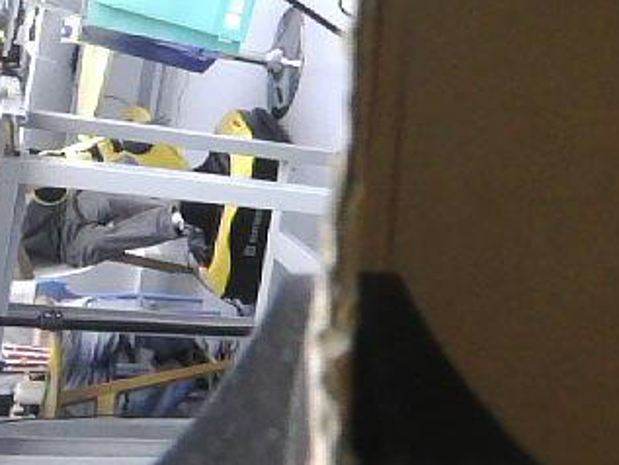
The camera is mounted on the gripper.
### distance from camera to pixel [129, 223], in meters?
Roughly 2.055 meters.

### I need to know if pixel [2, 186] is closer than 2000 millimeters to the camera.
Yes.

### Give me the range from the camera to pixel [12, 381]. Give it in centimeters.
Roughly 178.9 centimeters.

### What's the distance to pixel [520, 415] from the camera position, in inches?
Roughly 6.0 inches.

